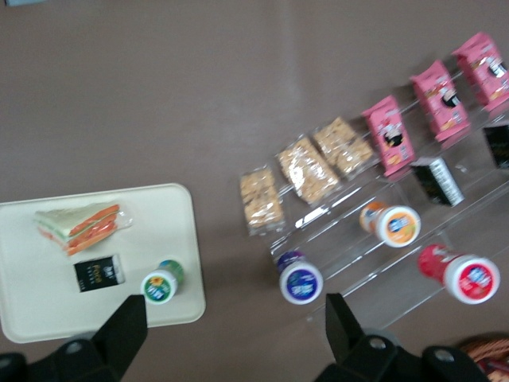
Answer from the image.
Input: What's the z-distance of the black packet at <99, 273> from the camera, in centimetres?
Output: 54.7
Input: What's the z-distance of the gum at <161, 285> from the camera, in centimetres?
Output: 48.7
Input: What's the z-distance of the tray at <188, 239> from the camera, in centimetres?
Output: 57.5
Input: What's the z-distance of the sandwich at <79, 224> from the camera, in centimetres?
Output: 48.8
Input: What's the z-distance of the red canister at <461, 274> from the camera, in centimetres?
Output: 35.7
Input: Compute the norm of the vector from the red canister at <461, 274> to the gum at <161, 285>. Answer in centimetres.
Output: 41.8
